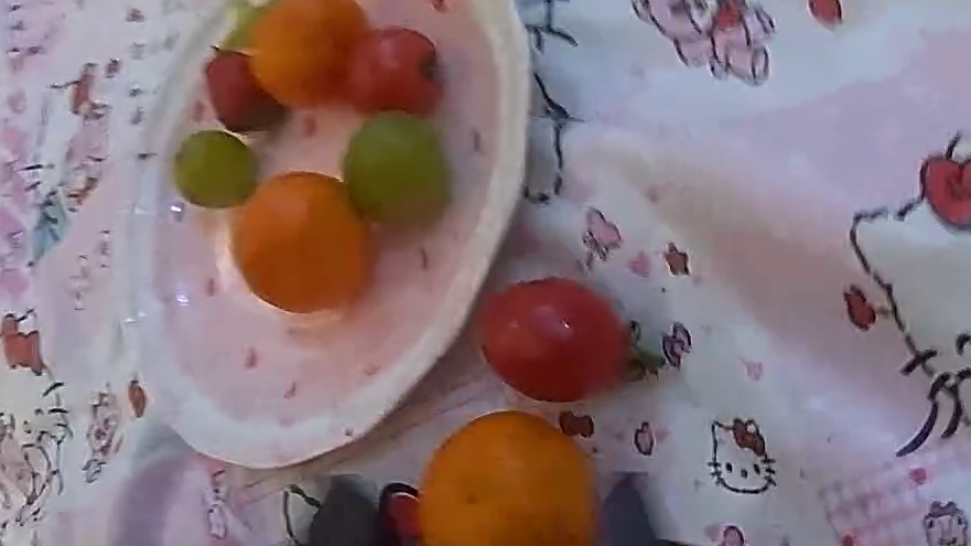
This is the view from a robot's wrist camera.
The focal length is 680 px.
[request] Would the plate at <259, 385> sit on the right once the photo is rotated through 180 degrees?
A) yes
B) no
[reply] A) yes
[request] If this image were projected onto a see-through screen, is the plate at <259, 385> on the right or left for viewers behind the screen?
A) left
B) right
[reply] B) right
